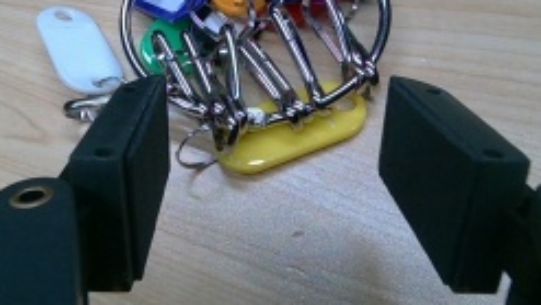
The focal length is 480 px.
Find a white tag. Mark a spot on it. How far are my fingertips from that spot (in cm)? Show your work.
Where the fingertips would meet: at (275, 124), depth ~ 11.2 cm
White tag: at (88, 69), depth ~ 15.8 cm
Forward = object depth - fingertip depth = 15.8 - 11.2 = 4.6 cm
Right of the fingertips ~ -5.8 cm
Down from the fingertips ~ -1.6 cm
Straight-line distance = sqrt(forward**2 + right**2 + down**2) = sqrt(4.6**2 + (-5.8)**2 + (-1.6)**2) = 7.6 cm
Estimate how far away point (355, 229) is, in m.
0.125
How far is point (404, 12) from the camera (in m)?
0.169
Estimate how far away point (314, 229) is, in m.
0.126
